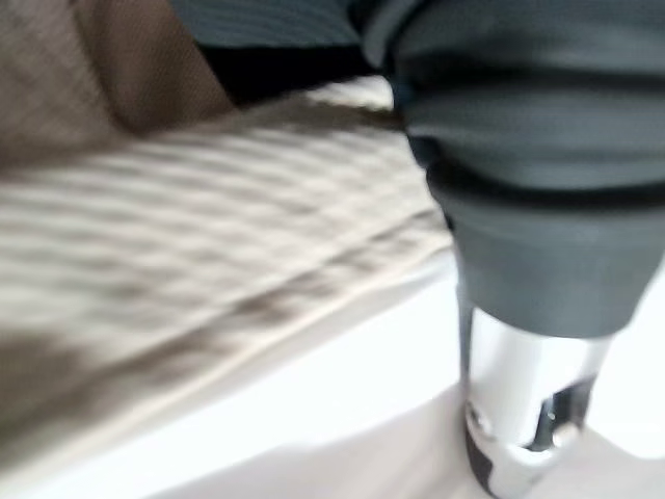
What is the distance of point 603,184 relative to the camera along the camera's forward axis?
0.07 m

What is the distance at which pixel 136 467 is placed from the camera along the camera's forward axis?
0.287ft

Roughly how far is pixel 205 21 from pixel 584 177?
0.380 ft

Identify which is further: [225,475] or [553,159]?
[225,475]

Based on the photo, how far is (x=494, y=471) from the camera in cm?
12.0

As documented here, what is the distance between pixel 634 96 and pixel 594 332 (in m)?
0.06

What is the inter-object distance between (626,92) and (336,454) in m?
0.13

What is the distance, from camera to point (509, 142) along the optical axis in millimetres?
66

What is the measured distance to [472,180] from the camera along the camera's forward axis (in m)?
0.08

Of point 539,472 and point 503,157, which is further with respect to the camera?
point 539,472

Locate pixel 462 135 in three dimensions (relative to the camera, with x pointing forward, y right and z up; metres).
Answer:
(0.071, 0.027, 0.029)

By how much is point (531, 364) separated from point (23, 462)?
0.496 feet

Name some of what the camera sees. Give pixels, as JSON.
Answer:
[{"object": "white fabric", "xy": [313, 416]}]

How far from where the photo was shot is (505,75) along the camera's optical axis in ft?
0.20

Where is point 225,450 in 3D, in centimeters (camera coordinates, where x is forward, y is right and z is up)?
(9.2, -3.2, -5.1)

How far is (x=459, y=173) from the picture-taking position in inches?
3.10

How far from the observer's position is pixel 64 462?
10.0 centimetres
